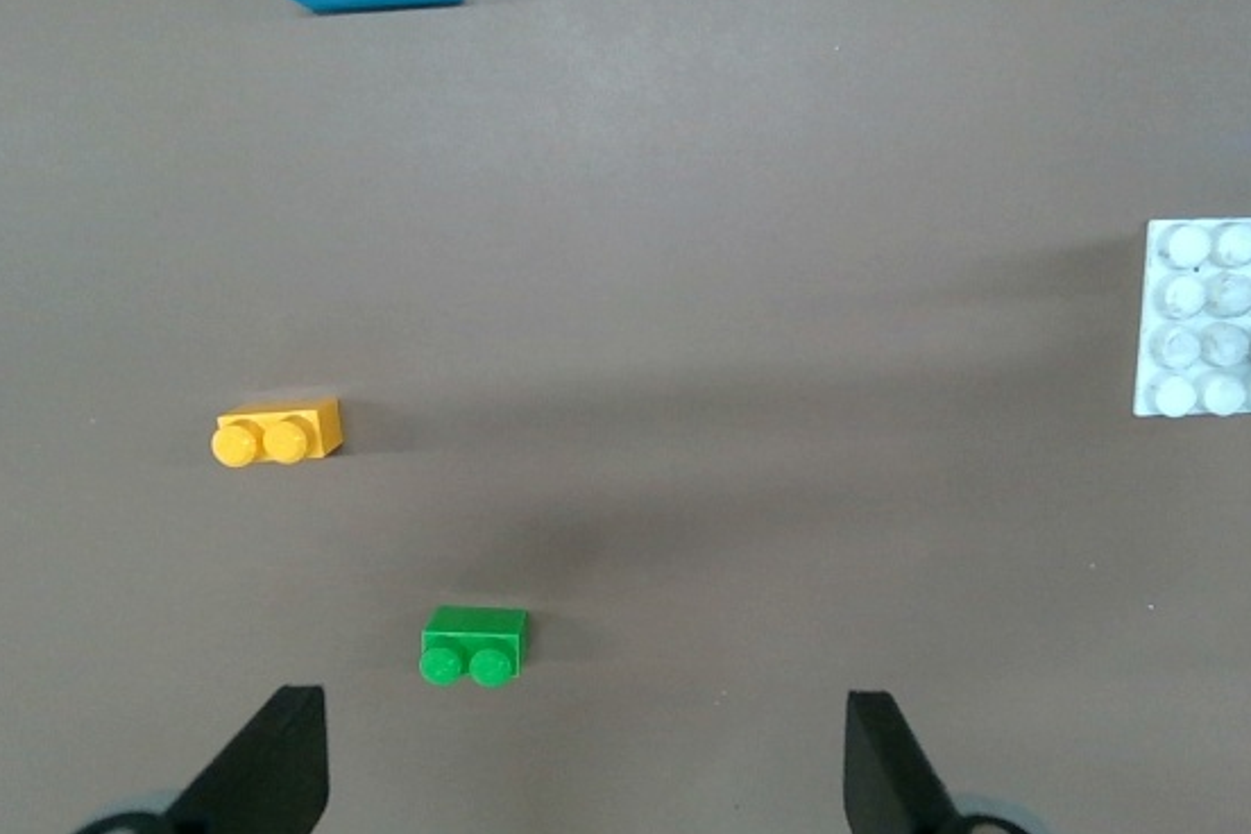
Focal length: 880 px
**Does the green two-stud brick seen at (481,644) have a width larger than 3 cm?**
Yep

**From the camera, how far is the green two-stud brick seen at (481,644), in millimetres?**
560

